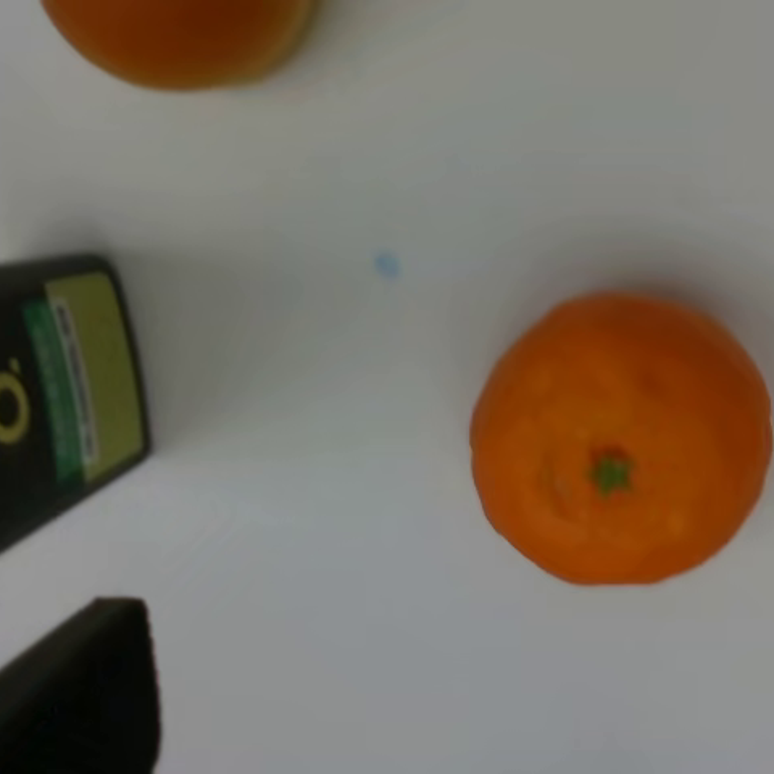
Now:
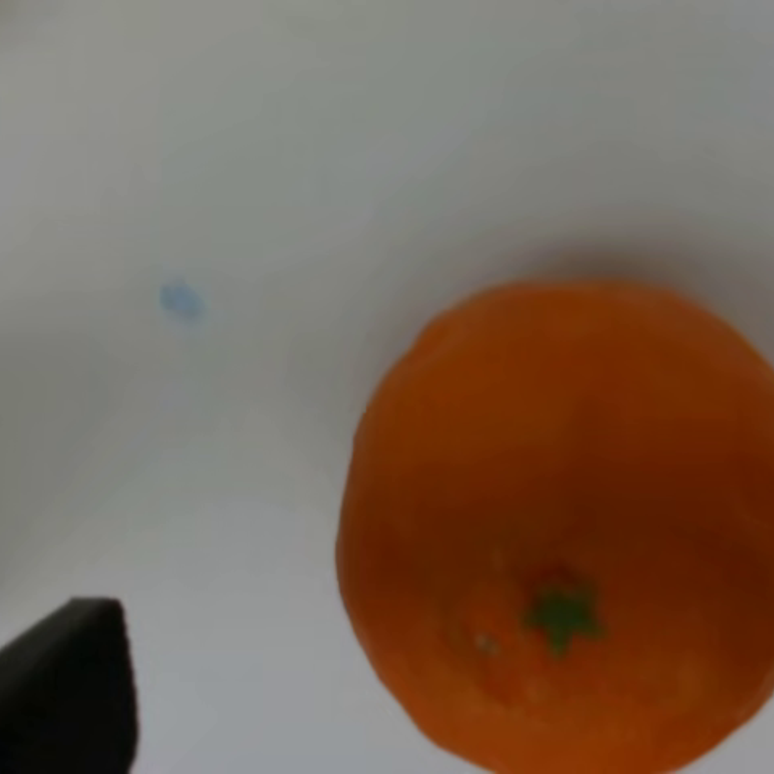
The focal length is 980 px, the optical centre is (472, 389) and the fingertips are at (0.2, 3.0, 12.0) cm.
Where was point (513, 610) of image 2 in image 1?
[582, 468]
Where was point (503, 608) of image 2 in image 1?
[577, 466]
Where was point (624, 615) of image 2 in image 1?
[646, 481]
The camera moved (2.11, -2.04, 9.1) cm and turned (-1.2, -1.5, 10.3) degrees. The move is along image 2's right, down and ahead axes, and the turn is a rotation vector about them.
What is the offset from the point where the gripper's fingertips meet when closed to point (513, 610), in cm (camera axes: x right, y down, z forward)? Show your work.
Match in image 1: (582, 468)
Lens distortion: small
With the camera's turn undone = (582, 468) rotated by (1.2, 1.5, -10.3) degrees = (618, 424)
Parallax in y = 424 − 610 = -186 px
Pixels from centre = 424 − 389 = 35 px
Depth = (focal length × move down − pixels from centre × move ahead) ÷ parallax = (980 × (-2.04) − 35 × 9.1) ÷ (-186) = (-1999.2 − 318.5) ÷ (-186) = -2317.7 ÷ (-186) = 12.5 cm
Right of the camera = (x − centre x) × depth ÷ focal length = (513 − 472) × 12.5 ÷ 980 = 0.5 cm
Down from the camera = (y − centre y) × depth ÷ focal length = (610 − 389) × 12.5 ÷ 980 = 2.8 cm
From the fingertips = (right, down, depth) − fingertips = (0.5, 2.8, 12.5) − (0.2, 3.0, 12.0) = (0.3, -0.2, 0.5) cm
If I closed now, would that point be between the fingertips? maybe
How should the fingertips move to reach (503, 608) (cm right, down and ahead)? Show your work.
Match in image 1: (577, 466)
Lens distortion: small
With the camera's turn undone = (577, 466) rotated by (1.2, 1.5, -10.3) degrees = (613, 423)
Parallax in y = 423 − 608 = -185 px
Pixels from centre = 423 − 389 = 34 px
Depth = (focal length × move down − pixels from centre × move ahead) ÷ parallax = (980 × (-2.04) − 34 × 9.1) ÷ (-185) = (-1999.2 − 309.4) ÷ (-185) = -2308.6 ÷ (-185) = 12.5 cm
Right of the camera = (x − centre x) × depth ÷ focal length = (503 − 472) × 12.5 ÷ 980 = 0.4 cm
Down from the camera = (y − centre y) × depth ÷ focal length = (608 − 389) × 12.5 ÷ 980 = 2.8 cm
From the fingertips = (right, down, depth) − fingertips = (0.4, 2.8, 12.5) − (0.2, 3.0, 12.0) = (0.2, -0.2, 0.5) cm
If I closed now, would that point be between the fingertips? maybe
